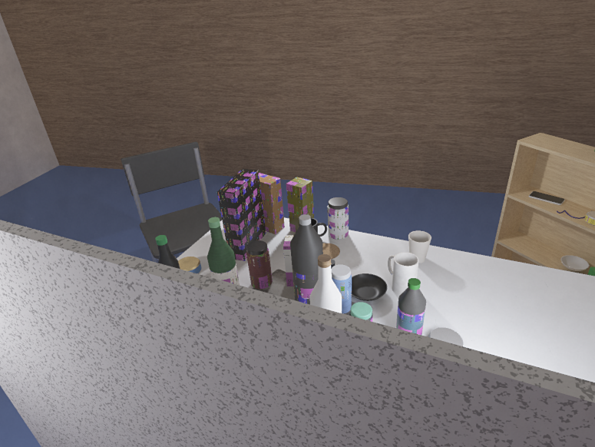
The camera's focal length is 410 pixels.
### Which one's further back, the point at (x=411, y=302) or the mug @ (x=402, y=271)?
mug @ (x=402, y=271)

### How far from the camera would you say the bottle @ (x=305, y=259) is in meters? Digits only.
1.08

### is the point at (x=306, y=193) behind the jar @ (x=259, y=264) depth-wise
Yes.

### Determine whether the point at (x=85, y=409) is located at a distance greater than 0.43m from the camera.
Yes.

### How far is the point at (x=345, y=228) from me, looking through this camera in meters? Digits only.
1.51

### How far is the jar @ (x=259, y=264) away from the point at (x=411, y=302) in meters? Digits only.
0.48

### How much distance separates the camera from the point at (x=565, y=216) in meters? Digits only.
1.90

